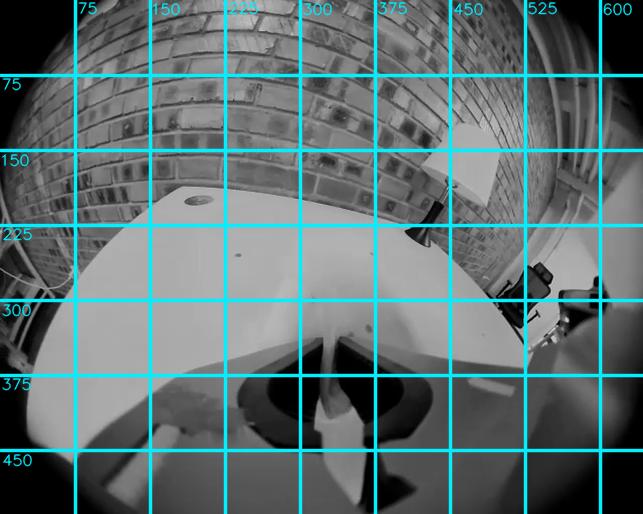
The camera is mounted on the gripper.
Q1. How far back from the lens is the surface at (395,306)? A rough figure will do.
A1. approximately 183 mm

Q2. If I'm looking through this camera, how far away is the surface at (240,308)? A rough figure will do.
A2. approximately 122 mm

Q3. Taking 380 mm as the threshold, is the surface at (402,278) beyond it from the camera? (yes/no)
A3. no

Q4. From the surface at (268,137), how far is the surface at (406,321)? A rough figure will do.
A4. approximately 439 mm

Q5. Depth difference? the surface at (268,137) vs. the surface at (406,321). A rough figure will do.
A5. approximately 107 mm

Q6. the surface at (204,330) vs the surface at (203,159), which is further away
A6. the surface at (203,159)

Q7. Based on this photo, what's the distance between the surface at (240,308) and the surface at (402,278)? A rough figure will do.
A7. approximately 237 mm

